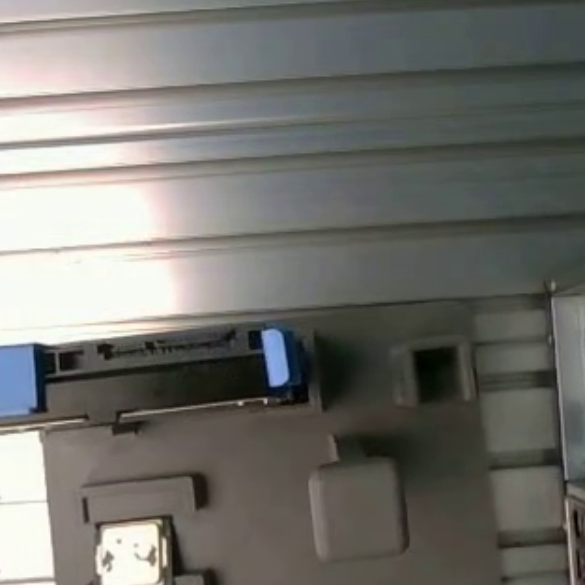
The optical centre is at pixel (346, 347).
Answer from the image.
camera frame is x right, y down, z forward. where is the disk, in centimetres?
(-7.2, 1.0, 21.9)
